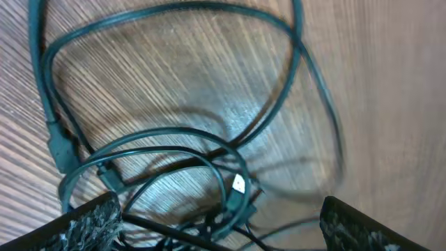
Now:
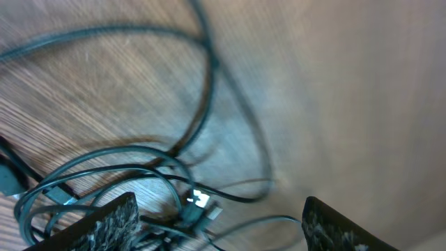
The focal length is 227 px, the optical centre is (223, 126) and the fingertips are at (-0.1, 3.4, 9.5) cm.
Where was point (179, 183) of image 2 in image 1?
[231, 177]
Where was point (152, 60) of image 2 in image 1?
[235, 39]
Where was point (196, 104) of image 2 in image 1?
[267, 95]
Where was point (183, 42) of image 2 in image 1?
[270, 24]
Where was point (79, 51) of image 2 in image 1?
[166, 25]
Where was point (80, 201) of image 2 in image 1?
[127, 189]
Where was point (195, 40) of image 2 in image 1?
[282, 23]
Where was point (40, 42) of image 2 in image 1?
[134, 13]
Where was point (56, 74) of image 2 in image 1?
[139, 47]
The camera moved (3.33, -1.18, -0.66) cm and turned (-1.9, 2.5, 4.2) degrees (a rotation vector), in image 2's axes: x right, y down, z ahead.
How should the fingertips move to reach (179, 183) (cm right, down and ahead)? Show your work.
Match in image 1: (231, 177)
Lens distortion: small
With the camera's turn undone = (231, 177) rotated by (1.9, -2.5, -4.2) degrees = (224, 169)
Disparity in x = 224 - 179 = 45 px
Pixels from centre = 224 - 223 = 1 px
Depth = (focal length × move right - pixels from centre × move ahead) / disparity = (227 × 3.33 - 1 × (-0.66)) / 45 = (755.91 - (-0.66)) / 45 = 756.57 / 45 = 16.8 cm
Right of the camera = (x - centre x) × depth / focal length = (179 - 223) × 16.8 / 227 = -3.3 cm
Down from the camera = (y - centre y) × depth / focal length = (183 - 126) × 16.8 / 227 = 4.2 cm
From the fingertips = (right, down, depth) - fingertips = (-3.3, 4.2, 16.8) - (-0.1, 3.4, 9.5) = (-3.2, 0.8, 7.3) cm
Between the fingers? no
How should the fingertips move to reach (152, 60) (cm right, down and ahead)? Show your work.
Match in image 1: (235, 39)
Lens distortion: small
With the camera's turn undone = (235, 39) rotated by (1.9, -2.5, -4.2) degrees = (218, 30)
Disparity in x = 218 - 152 = 66 px
Pixels from centre = 218 - 223 = -5 px
Depth = (focal length × move right - pixels from centre × move ahead) / disparity = (227 × 3.33 - (-5) × (-0.66)) / 66 = (755.91 - 3.3) / 66 = 752.61 / 66 = 11.4 cm
Right of the camera = (x - centre x) × depth / focal length = (152 - 223) × 11.4 / 227 = -3.6 cm
Down from the camera = (y - centre y) × depth / focal length = (60 - 126) × 11.4 / 227 = -3.3 cm
From the fingertips = (right, down, depth) - fingertips = (-3.6, -3.3, 11.4) - (-0.1, 3.4, 9.5) = (-3.5, -6.7, 1.9) cm
Between the fingers? no
